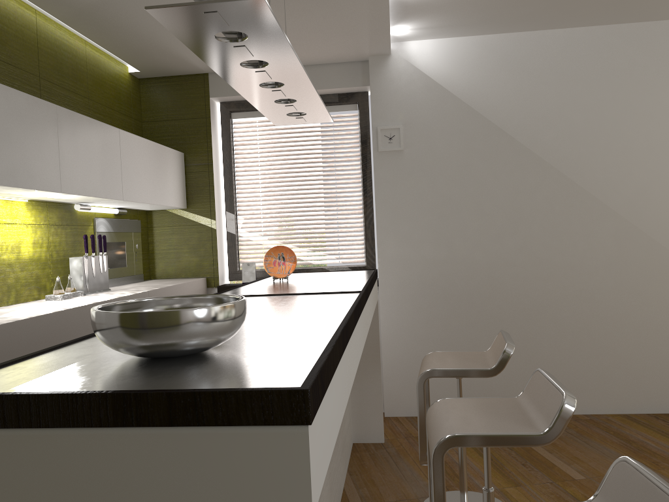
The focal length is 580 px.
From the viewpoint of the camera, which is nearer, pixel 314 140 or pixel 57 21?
pixel 57 21

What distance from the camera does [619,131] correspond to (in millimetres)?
4077

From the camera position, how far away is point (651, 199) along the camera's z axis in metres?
4.07

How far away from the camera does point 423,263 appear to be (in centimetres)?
425

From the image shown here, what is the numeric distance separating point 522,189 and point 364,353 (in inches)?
64.9

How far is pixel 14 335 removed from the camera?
2.25 m

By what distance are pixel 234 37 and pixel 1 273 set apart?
6.00ft

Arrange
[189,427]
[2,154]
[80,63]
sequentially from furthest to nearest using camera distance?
1. [80,63]
2. [2,154]
3. [189,427]

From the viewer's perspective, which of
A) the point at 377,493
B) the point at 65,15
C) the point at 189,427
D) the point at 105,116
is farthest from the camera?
the point at 105,116

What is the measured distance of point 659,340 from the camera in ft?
13.4

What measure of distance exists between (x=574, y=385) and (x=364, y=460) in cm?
171

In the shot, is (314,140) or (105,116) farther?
(314,140)

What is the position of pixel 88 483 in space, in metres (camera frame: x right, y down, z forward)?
(-0.38, 0.36, 0.89)

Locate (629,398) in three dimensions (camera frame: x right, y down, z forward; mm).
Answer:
(2098, 1048, 4121)

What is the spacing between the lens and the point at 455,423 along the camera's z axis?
186 cm

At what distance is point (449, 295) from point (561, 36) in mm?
2001

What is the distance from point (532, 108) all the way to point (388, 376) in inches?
86.7

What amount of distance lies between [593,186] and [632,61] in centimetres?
90

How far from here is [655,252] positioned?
13.4 ft

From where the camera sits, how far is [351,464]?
11.3 feet

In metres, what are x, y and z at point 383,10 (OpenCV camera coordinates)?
(0.29, -1.41, 3.40)

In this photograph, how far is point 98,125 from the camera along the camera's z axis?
3221 mm

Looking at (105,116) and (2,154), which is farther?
(105,116)
